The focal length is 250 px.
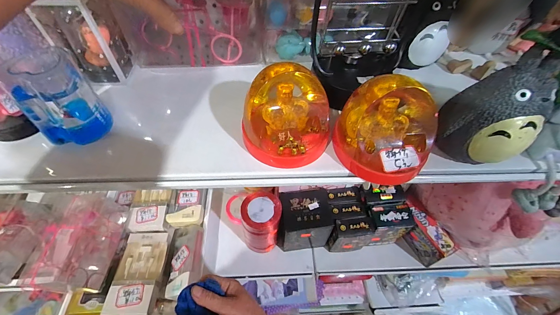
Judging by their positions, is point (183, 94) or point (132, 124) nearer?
point (132, 124)

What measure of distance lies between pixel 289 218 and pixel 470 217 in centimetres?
35.2

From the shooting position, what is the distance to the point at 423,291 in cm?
81.6

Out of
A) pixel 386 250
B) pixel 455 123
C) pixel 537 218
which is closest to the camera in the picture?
pixel 455 123

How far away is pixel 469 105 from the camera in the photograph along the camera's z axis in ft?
0.785

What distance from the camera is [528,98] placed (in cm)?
21.1

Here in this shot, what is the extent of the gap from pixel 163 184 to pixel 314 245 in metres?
0.448

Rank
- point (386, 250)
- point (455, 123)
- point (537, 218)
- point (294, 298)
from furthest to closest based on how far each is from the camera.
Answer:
1. point (294, 298)
2. point (386, 250)
3. point (537, 218)
4. point (455, 123)

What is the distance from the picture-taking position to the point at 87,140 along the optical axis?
0.905 feet

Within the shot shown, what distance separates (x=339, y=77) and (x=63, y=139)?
332 mm

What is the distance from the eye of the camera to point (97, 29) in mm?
287

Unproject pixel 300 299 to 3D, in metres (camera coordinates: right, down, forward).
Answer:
(0.065, 0.441, 0.792)

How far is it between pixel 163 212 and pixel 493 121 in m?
0.606

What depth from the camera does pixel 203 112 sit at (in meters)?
0.310

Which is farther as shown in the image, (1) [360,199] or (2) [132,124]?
(1) [360,199]

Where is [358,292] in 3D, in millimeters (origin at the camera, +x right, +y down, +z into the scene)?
(268, 458, 864)

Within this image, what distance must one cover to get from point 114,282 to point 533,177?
0.677 metres

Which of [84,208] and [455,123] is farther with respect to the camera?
[84,208]

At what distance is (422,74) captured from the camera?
37.3cm

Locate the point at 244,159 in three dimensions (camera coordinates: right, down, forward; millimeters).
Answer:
(-38, 2, 270)

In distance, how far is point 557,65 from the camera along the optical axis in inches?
8.17

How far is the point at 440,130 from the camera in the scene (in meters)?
0.257

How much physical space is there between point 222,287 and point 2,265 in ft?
1.578
